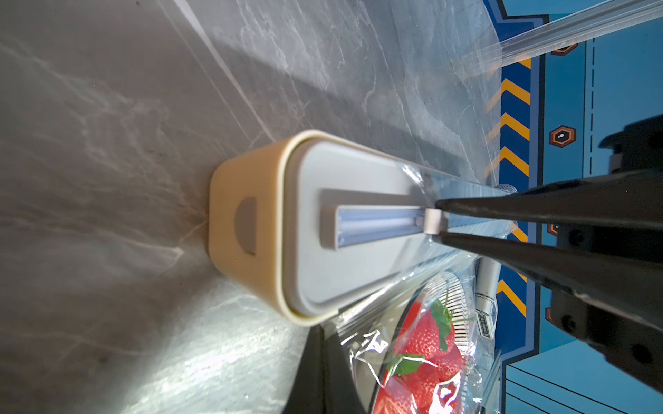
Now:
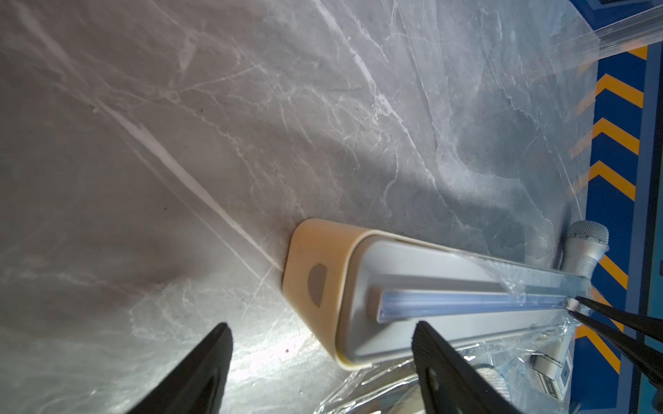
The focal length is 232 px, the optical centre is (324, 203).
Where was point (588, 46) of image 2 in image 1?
[496, 54]
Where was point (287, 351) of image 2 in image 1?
hidden
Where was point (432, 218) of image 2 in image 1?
[401, 142]
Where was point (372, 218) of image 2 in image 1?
[355, 120]
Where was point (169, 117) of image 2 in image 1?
out of view
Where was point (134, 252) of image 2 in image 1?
[91, 42]
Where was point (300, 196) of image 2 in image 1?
[291, 66]
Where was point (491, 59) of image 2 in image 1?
[439, 21]
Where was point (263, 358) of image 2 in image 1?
hidden
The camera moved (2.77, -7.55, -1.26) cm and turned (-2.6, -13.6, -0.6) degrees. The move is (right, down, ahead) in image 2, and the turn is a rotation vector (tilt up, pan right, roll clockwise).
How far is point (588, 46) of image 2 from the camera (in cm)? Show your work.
In image 1: (496, 54)
Lens distortion: small, but non-square pixels can throw off triangulation
Depth ~ 40.2 cm
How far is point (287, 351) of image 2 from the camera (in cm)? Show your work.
In image 1: hidden, so can't triangulate
Depth ~ 14.4 cm
